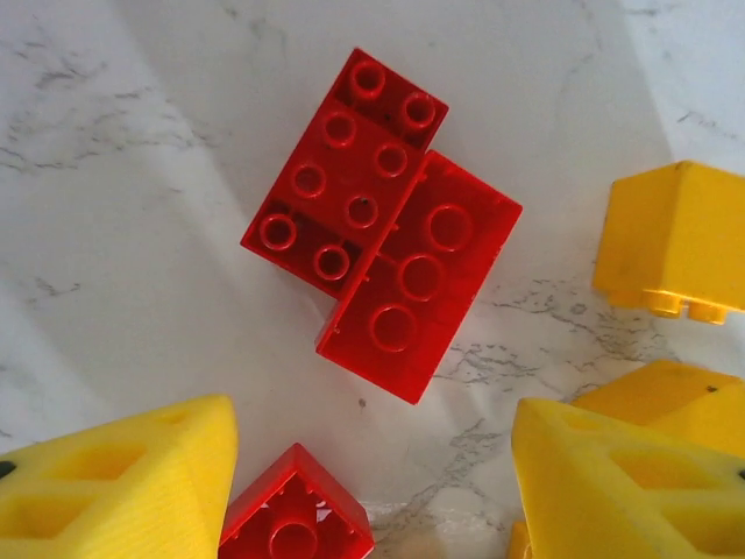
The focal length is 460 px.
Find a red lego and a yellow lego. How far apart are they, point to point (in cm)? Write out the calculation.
Red lego: at (389, 332), depth ≈ 12.5 cm
Yellow lego: at (671, 250), depth ≈ 12.7 cm
Offset across the image ≈ 8.2 cm
Depth offset = 12.7 − 12.5 = 0.2 cm
Total distance = √(offset across the image² + depth offset²) = √(8.2² + 0.2²) = 8.2 cm
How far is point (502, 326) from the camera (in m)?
0.153
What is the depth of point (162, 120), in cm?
13.6
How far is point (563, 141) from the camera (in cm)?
15.5
